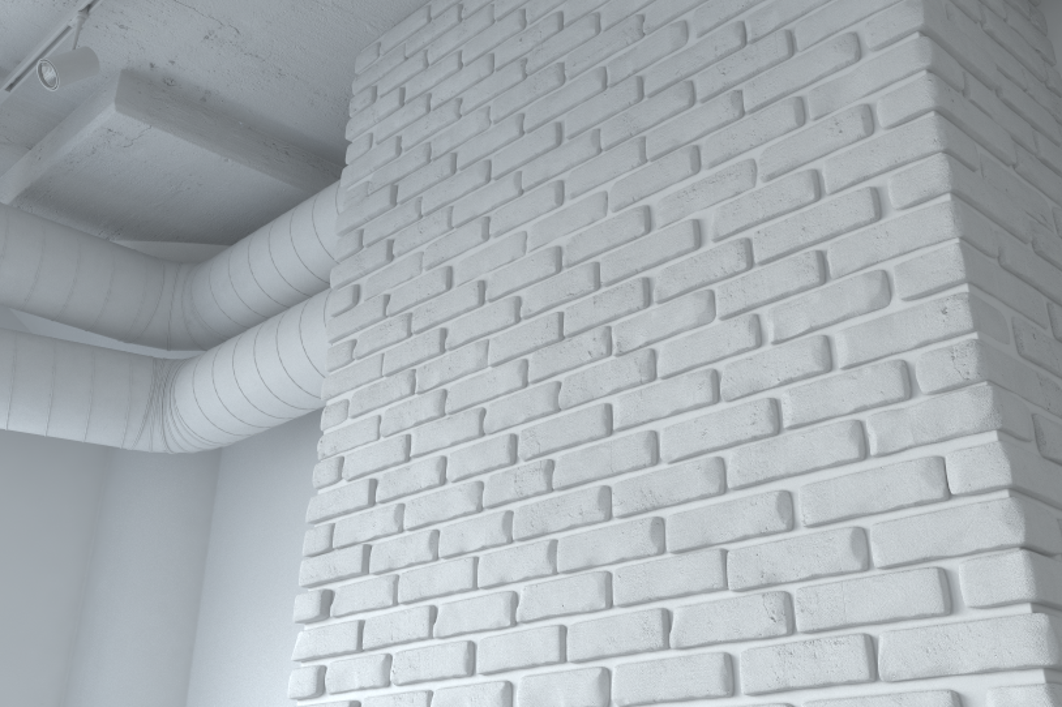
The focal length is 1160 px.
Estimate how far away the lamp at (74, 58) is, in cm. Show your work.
Edge pixels: (78, 11), (78, 81)
Physical span ≈ 18.6 cm
Apparent span = 81 - 11 = 70 px
Distance from the camera = focal length * physical span / apparent span = 1160 * 18.6 / 70 = 308.2 cm
